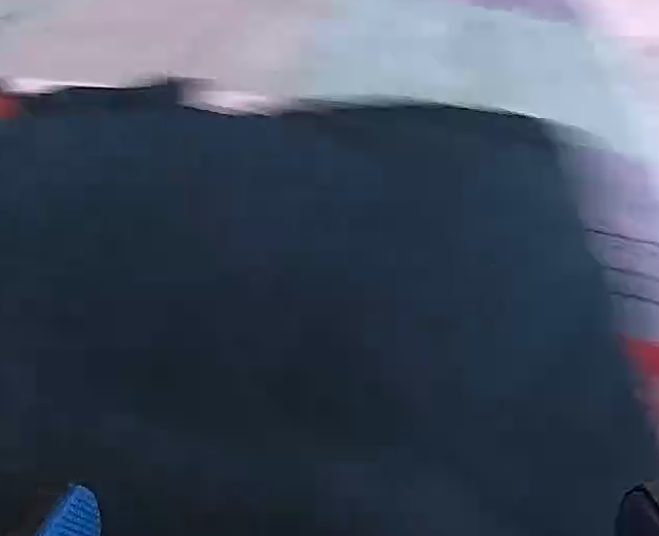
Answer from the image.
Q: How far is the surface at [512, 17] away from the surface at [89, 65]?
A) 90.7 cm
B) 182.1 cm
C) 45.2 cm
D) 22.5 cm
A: C
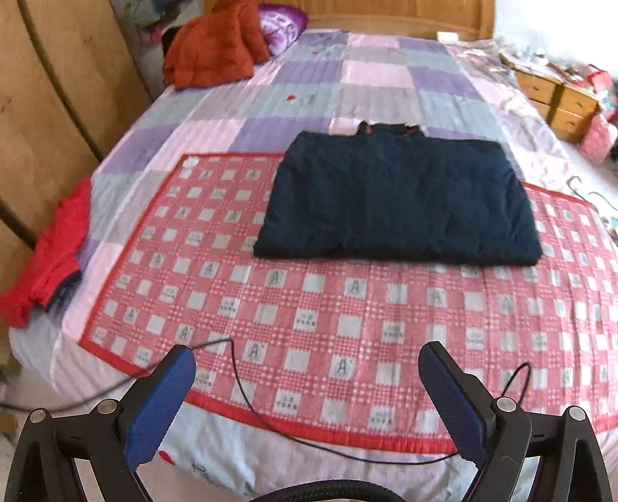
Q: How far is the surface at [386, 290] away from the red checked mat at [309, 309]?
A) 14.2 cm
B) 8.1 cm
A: A
